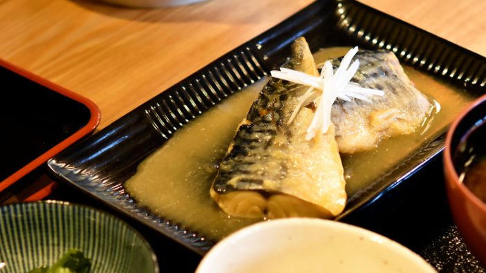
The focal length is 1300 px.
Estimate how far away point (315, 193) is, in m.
0.606
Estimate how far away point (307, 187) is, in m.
0.607
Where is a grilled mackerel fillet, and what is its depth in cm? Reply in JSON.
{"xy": [282, 157], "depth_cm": 62.6}
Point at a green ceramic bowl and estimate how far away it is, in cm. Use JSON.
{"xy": [13, 256], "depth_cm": 55.8}
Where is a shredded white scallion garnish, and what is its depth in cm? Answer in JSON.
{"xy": [326, 90], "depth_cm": 65.2}
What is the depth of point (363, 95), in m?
0.666
